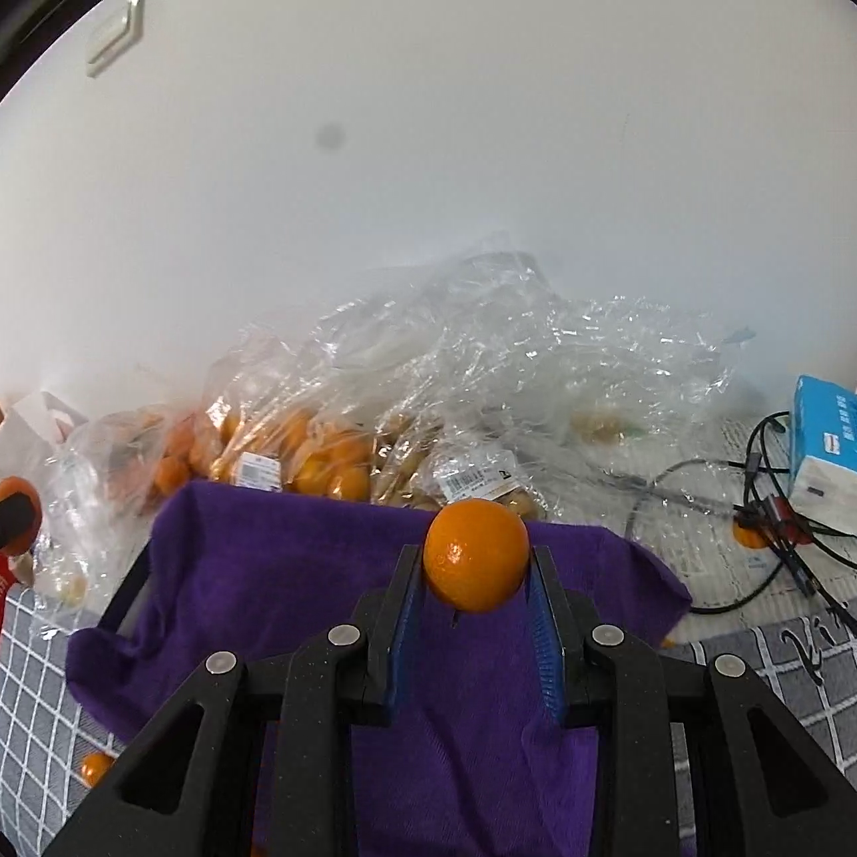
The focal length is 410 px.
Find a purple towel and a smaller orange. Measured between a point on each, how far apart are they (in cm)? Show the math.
Purple towel: at (473, 776), depth ≈ 15.2 cm
Smaller orange: at (476, 548), depth ≈ 10.3 cm
Offset in the image plane ≈ 12.9 cm
Depth offset = 15.2 − 10.3 = 4.9 cm
Straight-line distance = √(offset in the image plane² + depth offset²) = √(12.9² + 4.9²) = 13.8 cm
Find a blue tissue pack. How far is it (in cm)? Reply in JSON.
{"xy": [820, 470], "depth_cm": 22.0}
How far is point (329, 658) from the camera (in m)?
0.067
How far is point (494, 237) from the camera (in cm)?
28.4
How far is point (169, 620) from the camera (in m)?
0.214
